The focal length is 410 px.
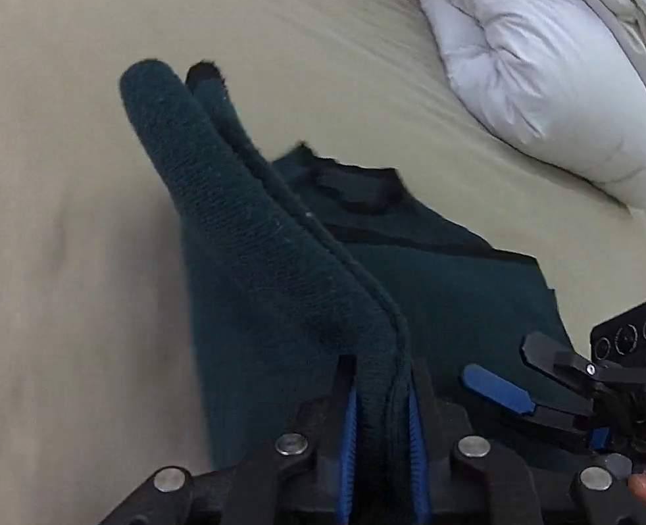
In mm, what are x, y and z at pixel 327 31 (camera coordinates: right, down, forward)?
(-2, -278, 427)

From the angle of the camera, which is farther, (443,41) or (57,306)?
(443,41)

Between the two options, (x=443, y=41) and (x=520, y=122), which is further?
(x=443, y=41)

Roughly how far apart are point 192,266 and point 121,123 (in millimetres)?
117

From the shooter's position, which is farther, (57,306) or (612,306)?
(612,306)

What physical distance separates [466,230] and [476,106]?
0.269 metres

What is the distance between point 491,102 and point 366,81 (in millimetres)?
204

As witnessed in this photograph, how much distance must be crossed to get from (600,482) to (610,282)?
59.9cm

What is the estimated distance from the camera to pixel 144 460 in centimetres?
16.1

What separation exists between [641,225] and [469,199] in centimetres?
80.1

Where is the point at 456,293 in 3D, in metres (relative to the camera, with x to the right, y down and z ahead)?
(0.105, 0.024, 0.304)

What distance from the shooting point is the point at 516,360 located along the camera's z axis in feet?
0.996

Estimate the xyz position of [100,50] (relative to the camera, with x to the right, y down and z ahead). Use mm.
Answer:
(-182, -163, 249)

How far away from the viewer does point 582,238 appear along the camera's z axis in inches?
20.26

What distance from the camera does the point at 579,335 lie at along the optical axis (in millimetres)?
394

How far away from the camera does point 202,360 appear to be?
19.2cm

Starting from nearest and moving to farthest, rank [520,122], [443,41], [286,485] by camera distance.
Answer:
[286,485], [520,122], [443,41]

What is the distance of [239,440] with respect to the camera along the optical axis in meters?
0.176

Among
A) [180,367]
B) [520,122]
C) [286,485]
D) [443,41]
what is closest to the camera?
[286,485]

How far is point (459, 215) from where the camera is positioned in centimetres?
37.0

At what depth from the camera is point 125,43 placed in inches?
10.43

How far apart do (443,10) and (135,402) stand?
0.751 metres

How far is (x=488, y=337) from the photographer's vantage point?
0.298 metres
